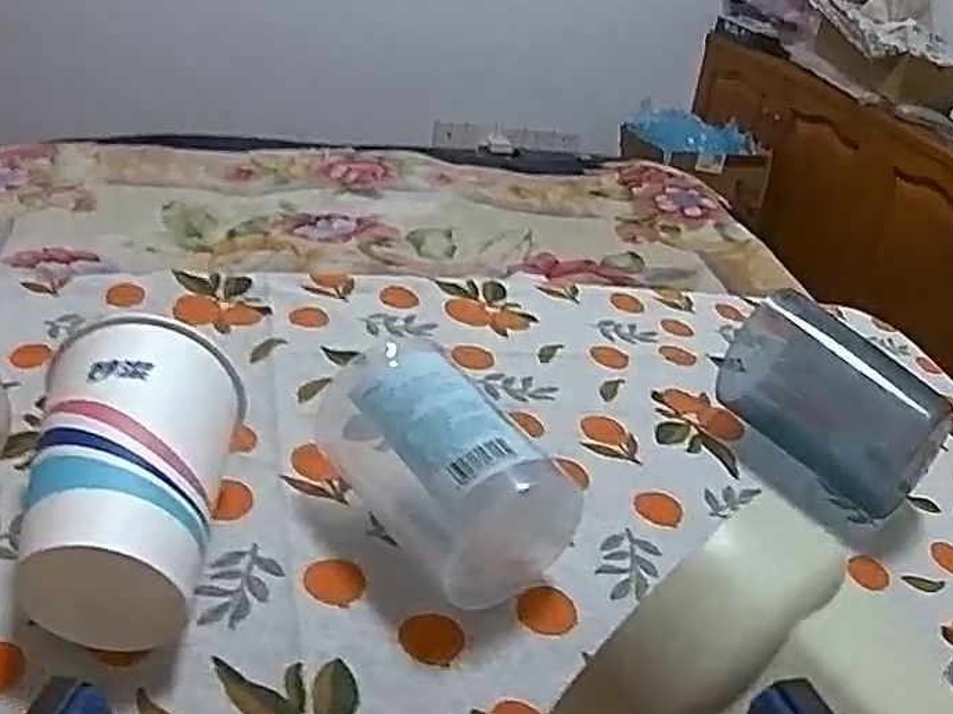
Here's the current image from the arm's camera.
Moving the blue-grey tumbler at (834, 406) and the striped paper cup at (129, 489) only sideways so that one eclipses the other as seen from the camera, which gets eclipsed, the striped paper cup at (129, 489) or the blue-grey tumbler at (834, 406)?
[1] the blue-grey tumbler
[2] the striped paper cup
1
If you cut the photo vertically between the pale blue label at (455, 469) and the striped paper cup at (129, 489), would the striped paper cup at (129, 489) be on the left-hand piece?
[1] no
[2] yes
2
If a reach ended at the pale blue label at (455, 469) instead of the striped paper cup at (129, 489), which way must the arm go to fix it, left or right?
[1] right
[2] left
2
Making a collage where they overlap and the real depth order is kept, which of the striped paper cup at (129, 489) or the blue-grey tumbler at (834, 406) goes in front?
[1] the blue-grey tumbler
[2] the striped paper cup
2
